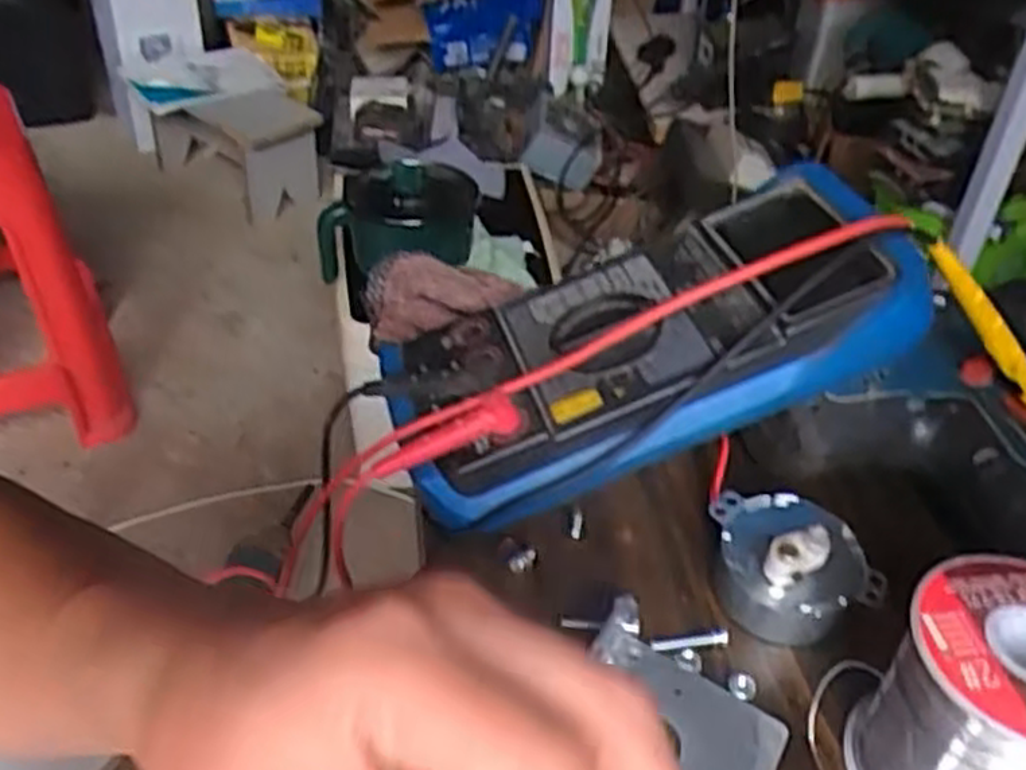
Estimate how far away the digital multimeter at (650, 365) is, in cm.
35.7
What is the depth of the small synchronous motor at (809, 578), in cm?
33.6
